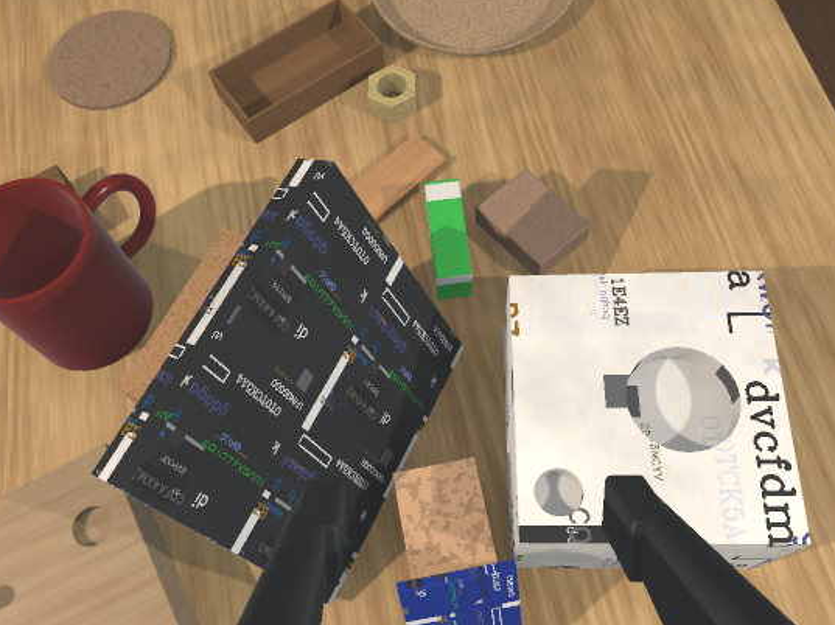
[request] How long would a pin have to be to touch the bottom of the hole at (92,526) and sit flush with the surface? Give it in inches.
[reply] 0.2
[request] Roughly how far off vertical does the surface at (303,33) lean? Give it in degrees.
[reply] 1
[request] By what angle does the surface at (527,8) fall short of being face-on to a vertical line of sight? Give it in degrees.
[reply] 0
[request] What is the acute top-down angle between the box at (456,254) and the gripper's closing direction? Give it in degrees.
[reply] 86
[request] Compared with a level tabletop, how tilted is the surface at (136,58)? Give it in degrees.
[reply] 0
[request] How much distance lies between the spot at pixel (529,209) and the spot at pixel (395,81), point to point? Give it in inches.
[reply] 5.6
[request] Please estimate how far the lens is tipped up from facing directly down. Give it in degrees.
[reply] 27
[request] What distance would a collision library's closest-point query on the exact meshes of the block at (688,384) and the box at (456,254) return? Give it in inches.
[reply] 1.3
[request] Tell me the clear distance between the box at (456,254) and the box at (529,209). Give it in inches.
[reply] 0.3
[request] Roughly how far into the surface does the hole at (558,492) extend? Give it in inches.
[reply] 0.4
